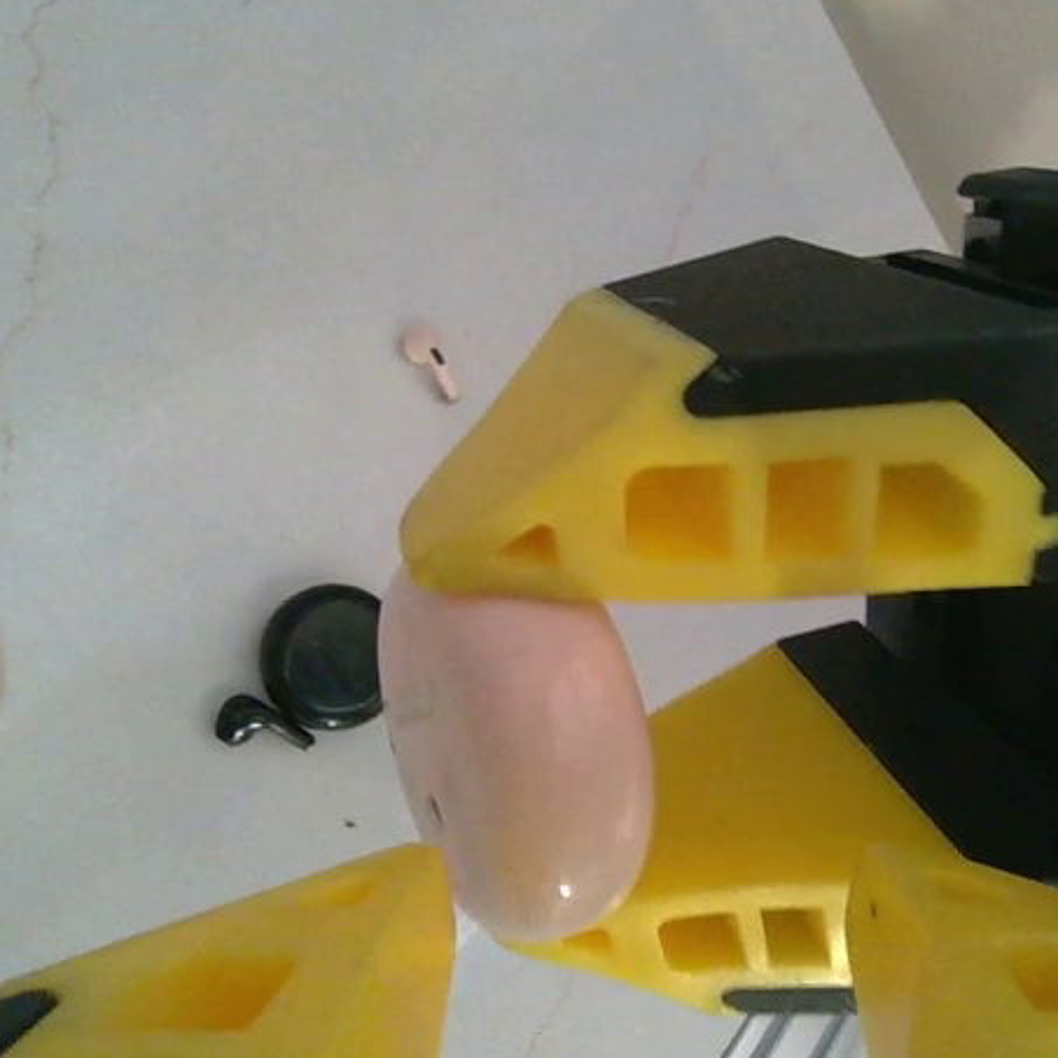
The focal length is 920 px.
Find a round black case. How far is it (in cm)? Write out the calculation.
Position in the image: (328, 657)
Edge pixels: (318, 587), (322, 727)
Apparent span = √((322 − 318)² + (727 − 587)²) = 140 px
Real span ≈ 4.6 cm
Depth = focal length × real span ÷ apparent span = 920 × 4.6 ÷ 140 = 30.2 cm
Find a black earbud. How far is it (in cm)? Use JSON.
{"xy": [258, 722], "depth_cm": 29.1}
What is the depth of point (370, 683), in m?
0.308
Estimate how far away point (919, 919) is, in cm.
7.1
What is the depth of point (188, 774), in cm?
28.6
